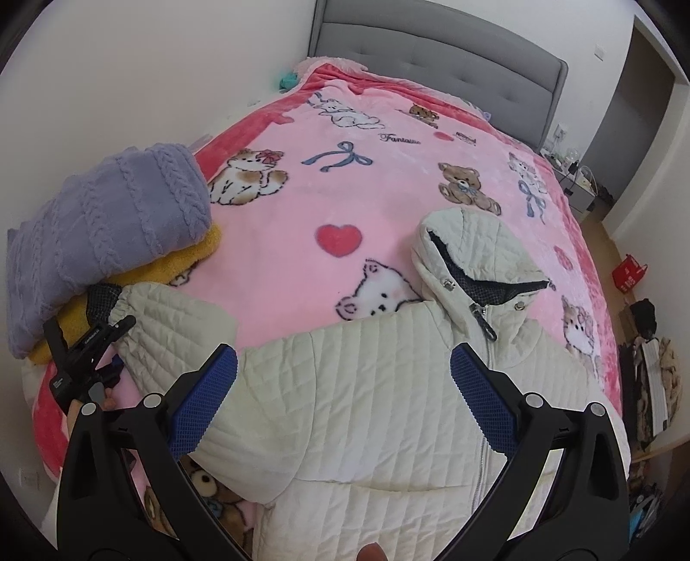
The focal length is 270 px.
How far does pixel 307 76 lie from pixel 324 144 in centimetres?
68.9

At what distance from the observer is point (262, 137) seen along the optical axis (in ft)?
2.278

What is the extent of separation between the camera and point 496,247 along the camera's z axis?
471 mm

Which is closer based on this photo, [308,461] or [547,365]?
[308,461]

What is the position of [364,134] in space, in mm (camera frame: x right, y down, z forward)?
(67, -446, 770)

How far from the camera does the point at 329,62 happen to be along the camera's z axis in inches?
41.61

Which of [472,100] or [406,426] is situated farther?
[472,100]

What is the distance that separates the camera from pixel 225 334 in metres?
0.257

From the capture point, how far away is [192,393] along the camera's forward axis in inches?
2.80

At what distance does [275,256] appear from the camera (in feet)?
1.469

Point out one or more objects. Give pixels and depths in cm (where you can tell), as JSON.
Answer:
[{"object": "folded lilac knit", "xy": [108, 224]}, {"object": "yellow fleece", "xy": [172, 267], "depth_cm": 36.5}, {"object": "cream quilted hooded jacket", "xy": [388, 388], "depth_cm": 30.9}, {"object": "grey headboard", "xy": [431, 56], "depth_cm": 107.4}, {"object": "doorway", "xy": [625, 108]}]

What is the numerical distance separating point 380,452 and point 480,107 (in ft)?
5.516

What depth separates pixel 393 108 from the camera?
96.6cm

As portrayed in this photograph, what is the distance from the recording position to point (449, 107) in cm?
106.0

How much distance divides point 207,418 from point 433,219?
0.447 meters

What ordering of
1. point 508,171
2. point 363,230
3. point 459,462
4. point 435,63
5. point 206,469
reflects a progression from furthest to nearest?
point 435,63 → point 508,171 → point 363,230 → point 459,462 → point 206,469

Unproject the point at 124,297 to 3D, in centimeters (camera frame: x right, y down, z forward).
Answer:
(-31.5, 3.3, 28.5)

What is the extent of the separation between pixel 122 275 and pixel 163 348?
175 millimetres
